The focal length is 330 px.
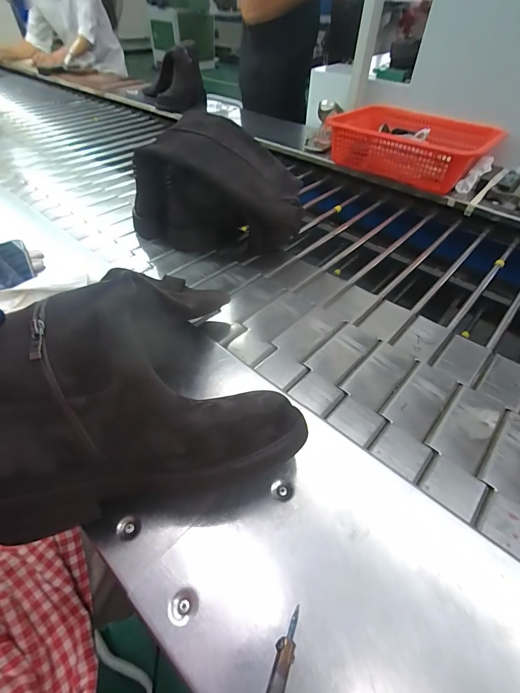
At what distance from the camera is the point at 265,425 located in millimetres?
286

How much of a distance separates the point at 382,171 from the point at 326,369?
0.677 meters

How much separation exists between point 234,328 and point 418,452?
32.4 centimetres

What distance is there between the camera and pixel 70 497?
0.863ft

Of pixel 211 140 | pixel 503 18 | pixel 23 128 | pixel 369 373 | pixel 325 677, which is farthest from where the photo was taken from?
pixel 23 128

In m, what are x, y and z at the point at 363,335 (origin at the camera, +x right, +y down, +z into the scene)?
(0.171, -0.018, 0.549)

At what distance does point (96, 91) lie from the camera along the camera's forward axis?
5.723 ft

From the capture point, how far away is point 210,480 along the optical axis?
0.285 metres

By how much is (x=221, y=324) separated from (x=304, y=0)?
1.562 meters

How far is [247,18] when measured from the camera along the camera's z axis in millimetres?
1319

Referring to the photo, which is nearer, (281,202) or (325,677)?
(325,677)

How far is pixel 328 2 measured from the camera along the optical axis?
135.2 cm

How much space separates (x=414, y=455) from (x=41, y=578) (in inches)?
18.77

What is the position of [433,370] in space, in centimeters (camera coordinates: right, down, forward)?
(26.2, 3.7, 50.2)

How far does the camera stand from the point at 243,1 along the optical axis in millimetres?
1244

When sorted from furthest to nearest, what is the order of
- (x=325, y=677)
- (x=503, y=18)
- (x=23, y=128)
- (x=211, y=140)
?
(x=23, y=128) > (x=503, y=18) > (x=211, y=140) > (x=325, y=677)

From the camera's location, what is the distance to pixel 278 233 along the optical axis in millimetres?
723

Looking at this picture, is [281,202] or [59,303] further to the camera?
[281,202]

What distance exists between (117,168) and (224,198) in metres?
0.597

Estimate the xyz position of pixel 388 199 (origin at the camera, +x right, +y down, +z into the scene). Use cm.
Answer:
(35.7, -40.8, 92.0)

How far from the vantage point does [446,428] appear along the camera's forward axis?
0.429 meters

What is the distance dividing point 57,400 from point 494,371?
566 mm

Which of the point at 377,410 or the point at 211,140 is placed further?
the point at 211,140
